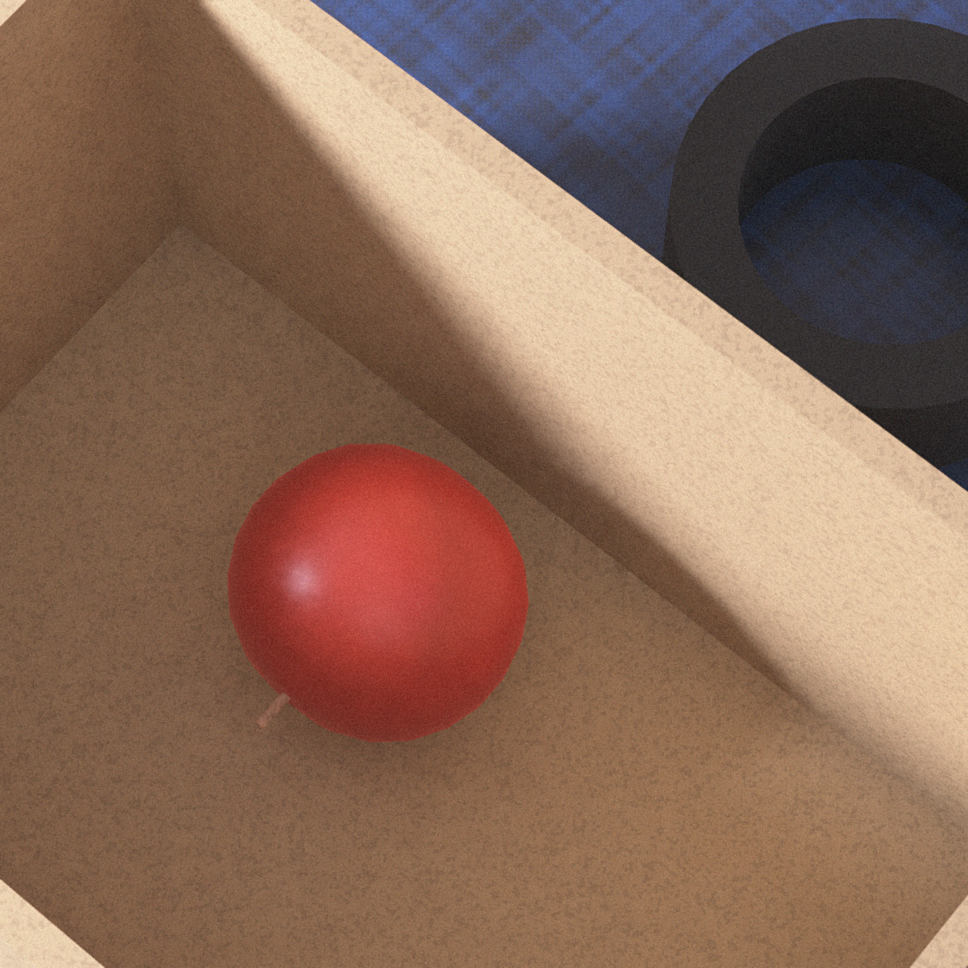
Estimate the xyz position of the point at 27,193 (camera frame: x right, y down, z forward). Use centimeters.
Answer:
(-11.0, -7.0, 82.8)

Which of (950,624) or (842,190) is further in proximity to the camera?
(842,190)

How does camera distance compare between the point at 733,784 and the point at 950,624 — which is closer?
the point at 950,624

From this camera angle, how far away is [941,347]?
0.864 m

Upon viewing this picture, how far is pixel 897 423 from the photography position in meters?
0.867

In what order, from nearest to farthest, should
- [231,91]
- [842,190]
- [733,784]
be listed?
[231,91], [733,784], [842,190]

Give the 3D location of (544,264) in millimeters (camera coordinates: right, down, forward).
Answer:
(13, -49, 761)

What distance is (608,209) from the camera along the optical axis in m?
0.930

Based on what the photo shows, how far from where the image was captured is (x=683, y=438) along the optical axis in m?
0.785

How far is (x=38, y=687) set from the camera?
2.880 feet

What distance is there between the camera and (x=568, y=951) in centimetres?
85.4

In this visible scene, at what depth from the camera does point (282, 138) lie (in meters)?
0.817

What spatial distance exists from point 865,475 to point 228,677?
217 millimetres

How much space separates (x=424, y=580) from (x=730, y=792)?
110 millimetres

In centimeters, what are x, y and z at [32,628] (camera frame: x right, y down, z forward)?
(-11.7, 3.7, 88.4)

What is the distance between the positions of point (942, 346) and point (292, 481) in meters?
0.169

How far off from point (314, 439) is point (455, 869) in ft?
0.401

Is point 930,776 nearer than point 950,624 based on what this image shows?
No

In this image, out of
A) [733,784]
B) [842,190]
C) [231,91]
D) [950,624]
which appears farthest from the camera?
[842,190]

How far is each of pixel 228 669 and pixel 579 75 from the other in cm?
19.6

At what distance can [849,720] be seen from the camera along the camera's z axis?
86.0 cm

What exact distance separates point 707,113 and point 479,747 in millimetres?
174

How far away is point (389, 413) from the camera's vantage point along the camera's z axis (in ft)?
2.970
